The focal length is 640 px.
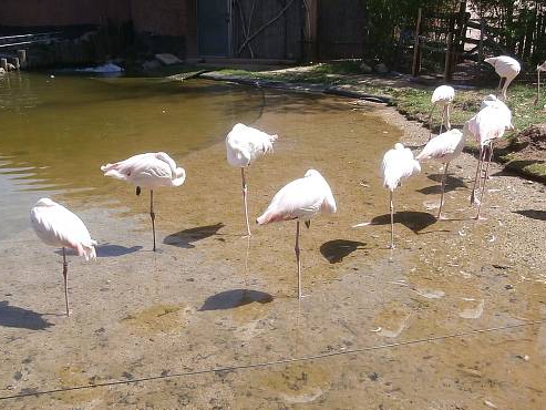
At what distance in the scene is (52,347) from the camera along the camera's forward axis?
4525 millimetres

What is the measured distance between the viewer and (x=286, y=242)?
251 inches

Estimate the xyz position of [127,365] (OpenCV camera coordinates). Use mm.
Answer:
(-985, 1086, 4307)

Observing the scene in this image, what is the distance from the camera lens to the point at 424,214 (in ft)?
22.9

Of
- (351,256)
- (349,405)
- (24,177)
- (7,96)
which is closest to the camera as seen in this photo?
(349,405)

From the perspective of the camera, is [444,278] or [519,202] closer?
[444,278]

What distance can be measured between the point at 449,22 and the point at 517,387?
12.4m

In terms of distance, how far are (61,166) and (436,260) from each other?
5.79m

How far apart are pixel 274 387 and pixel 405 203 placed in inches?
151

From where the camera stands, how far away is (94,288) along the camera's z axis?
17.8ft

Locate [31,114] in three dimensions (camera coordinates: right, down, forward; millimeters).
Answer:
(-5033, -1879, 13244)

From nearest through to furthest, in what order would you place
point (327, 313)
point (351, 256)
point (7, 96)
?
point (327, 313) → point (351, 256) → point (7, 96)

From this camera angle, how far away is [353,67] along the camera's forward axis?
16991 millimetres

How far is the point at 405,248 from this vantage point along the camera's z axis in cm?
610

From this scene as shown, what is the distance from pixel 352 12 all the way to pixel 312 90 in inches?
200

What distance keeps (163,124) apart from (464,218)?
6.74 meters

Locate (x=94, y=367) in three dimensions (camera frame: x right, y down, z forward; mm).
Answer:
(-1207, 1098, 4293)

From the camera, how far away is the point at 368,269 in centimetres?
568

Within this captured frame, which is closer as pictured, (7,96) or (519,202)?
(519,202)

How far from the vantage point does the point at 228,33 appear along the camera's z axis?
2071 centimetres

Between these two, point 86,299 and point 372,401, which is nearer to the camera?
point 372,401

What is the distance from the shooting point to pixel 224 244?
631cm

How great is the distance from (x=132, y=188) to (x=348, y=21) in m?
12.8
